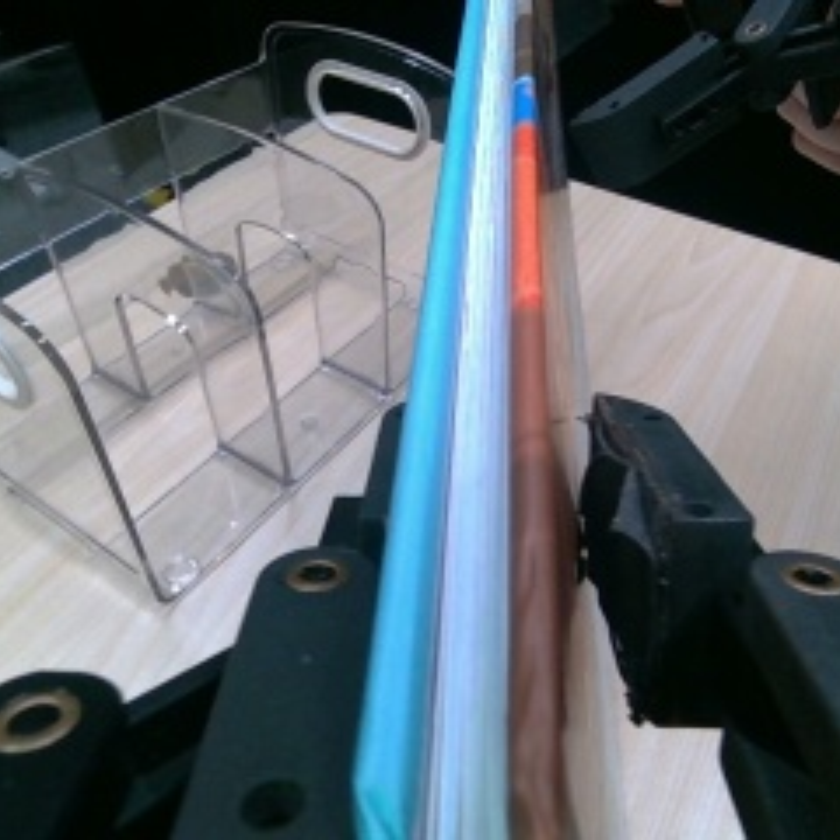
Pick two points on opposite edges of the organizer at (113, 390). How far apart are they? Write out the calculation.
Real span ≈ 20.2 cm
Edges: (119, 120), (268, 509)
Apparent span = sqrt((268 - 119)^2 + (509 - 120)^2) = 417 px
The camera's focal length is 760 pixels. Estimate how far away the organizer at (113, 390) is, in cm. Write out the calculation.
Depth = focal length * real span / apparent span = 760 * 20.2 / 417 = 36.8 cm
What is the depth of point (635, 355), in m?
0.450
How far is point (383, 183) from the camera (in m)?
0.467
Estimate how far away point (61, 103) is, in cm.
223.7
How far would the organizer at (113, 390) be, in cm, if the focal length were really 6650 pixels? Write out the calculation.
Depth = focal length * real span / apparent span = 6650 * 20.2 / 417 = 322.1 cm
